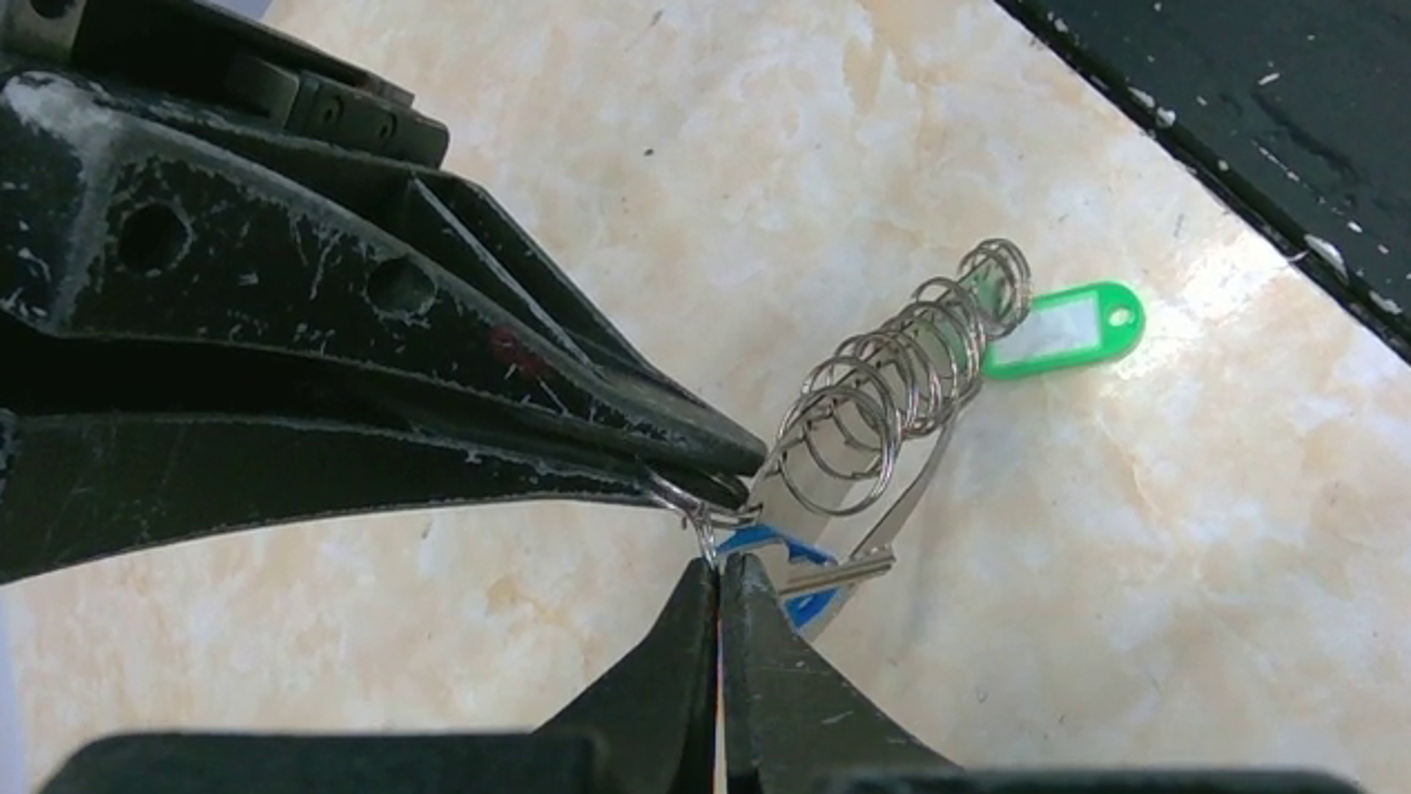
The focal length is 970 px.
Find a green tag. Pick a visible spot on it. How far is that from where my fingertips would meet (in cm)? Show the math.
Where the fingertips would meet: pixel (726, 581), depth ≈ 14.9 cm
Green tag: pixel (1082, 326), depth ≈ 26.6 cm
Ahead = object depth − fingertip depth = 26.6 − 14.9 = 11.7 cm
Right of the fingertips ≈ 9.9 cm
Down from the fingertips ≈ -5.5 cm
Distance = √(ahead² + right² + down²) = √(11.7² + 9.9² + (-5.5)²) = 16.3 cm
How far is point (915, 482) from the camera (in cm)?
28.7
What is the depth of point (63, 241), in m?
0.089
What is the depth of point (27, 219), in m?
0.089
